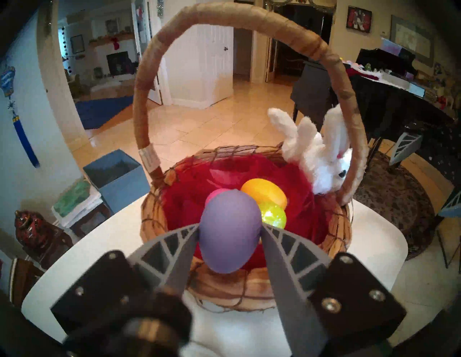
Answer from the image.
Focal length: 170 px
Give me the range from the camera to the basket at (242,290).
About 122 millimeters
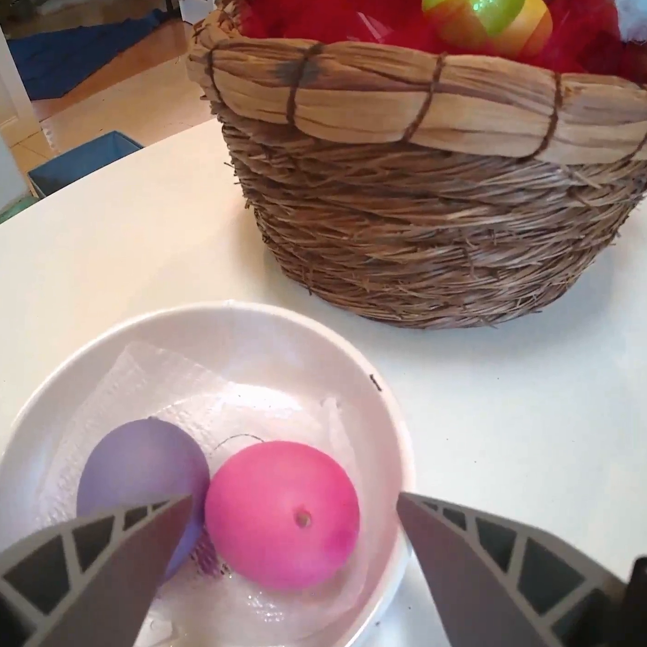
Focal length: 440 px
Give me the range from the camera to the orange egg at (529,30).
About 155 millimeters
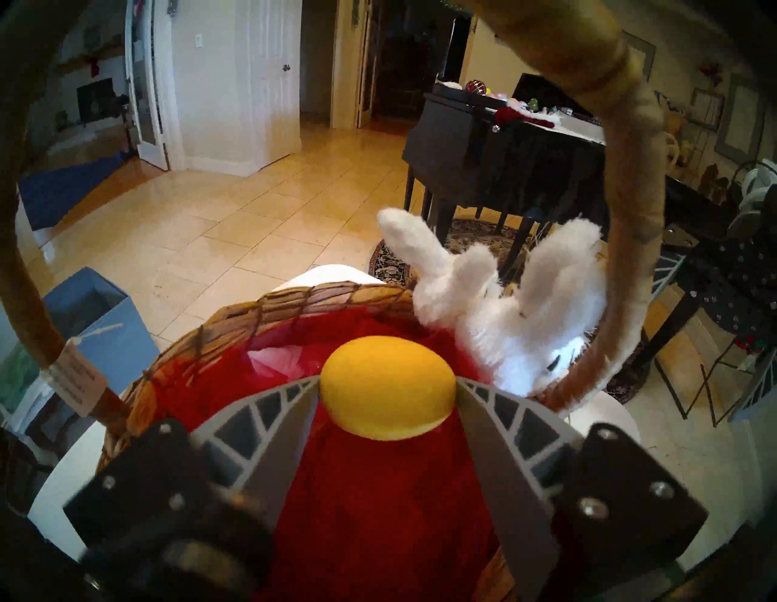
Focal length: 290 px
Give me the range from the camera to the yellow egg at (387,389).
About 102 millimeters
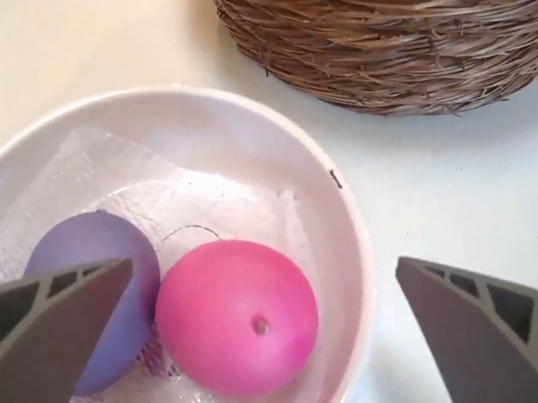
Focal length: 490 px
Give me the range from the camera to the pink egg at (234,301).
About 117 millimeters
